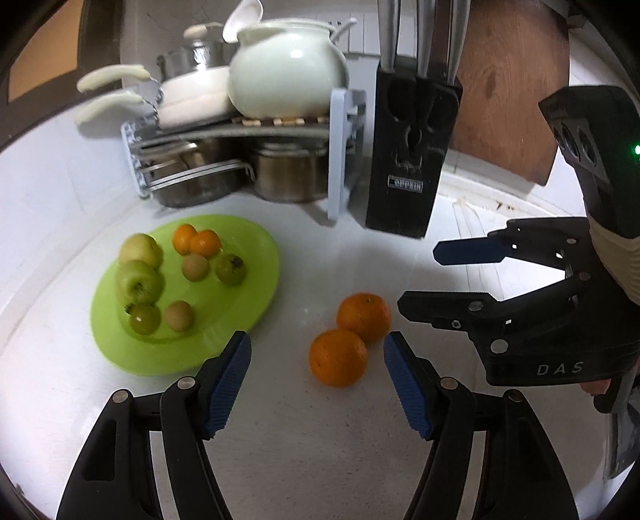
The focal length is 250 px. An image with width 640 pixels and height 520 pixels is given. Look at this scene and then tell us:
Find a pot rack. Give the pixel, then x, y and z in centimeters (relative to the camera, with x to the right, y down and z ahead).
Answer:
(240,160), at (-11.7, -16.8, 33.4)

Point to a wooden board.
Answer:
[508,92]

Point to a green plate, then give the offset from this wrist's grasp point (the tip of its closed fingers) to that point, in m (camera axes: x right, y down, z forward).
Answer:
[256, 280], offset (-0.056, -0.026, 0.092)

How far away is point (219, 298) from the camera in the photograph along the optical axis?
0.216 meters

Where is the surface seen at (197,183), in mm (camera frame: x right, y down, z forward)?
(-187, -136, 333)

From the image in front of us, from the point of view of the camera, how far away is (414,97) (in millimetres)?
176

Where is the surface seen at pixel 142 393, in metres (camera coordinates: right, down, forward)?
(-0.143, 0.099, 0.145)

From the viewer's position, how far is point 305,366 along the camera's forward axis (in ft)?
0.579

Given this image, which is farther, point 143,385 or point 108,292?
point 108,292

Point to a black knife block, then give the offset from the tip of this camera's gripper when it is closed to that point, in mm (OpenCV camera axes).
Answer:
(412, 160), offset (107, -159, 112)

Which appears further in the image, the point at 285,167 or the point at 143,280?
the point at 285,167

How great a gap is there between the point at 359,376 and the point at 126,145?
499mm

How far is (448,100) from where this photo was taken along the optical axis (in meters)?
0.162

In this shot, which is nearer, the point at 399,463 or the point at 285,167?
the point at 399,463

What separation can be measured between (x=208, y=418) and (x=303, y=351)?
0.128 metres

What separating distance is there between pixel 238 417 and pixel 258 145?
1.068 feet

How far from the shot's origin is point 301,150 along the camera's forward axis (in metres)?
0.294

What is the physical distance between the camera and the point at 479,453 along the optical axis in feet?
0.371

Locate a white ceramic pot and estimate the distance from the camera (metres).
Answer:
[286,78], 0.199 metres

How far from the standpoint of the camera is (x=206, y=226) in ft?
0.944

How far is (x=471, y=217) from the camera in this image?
1.168 ft

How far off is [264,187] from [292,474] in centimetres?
34.9
